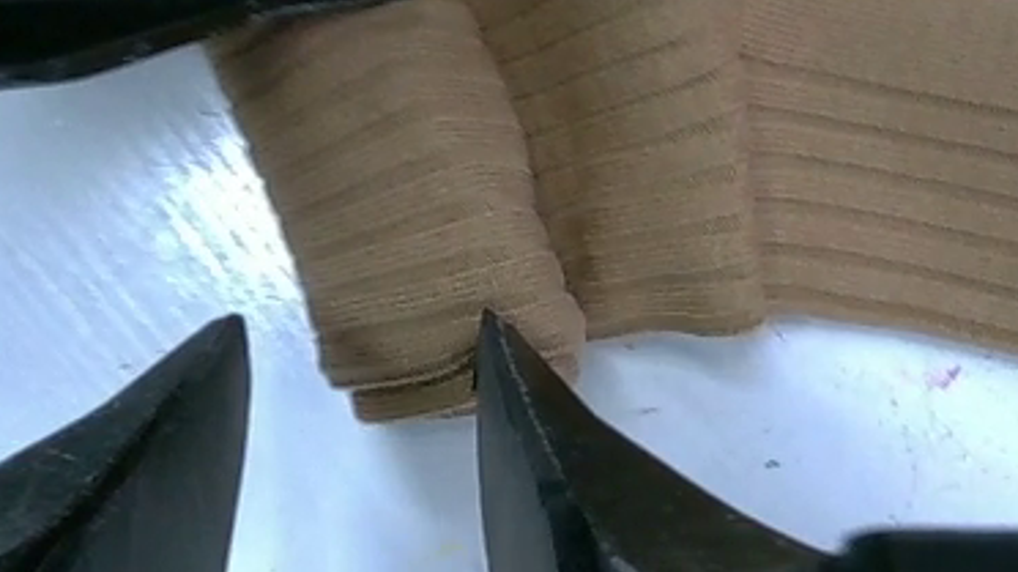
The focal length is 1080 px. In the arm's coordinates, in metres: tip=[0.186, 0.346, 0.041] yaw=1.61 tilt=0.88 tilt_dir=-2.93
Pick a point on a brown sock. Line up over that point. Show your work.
Brown sock: pixel (778, 31)
Where the gripper would land: (370, 343)
Error right in the image ~ 0.058 m
Error up in the image ~ 0.047 m
Image right, in the arm's axes = (cos(yaw), sin(yaw)) = (cos(1.61), sin(1.61)) = (-0.039, 0.999)
Image up, in the arm's axes = (-sin(yaw), cos(yaw)) = (-0.999, -0.039)
Move = error right * image right + error up * image up = 0.058 * (-0.039, 0.999) + 0.047 * (-0.999, -0.039) = (-0.049, 0.056) m
New position = tip + move = (0.186, 0.346) + (-0.049, 0.056) = (0.137, 0.402) m
Length of the move = sqrt((-0.049)**2 + 0.056**2) = 0.074 m
Lined up already (within 0.02 m)? 0.074 >= 0.02, so no
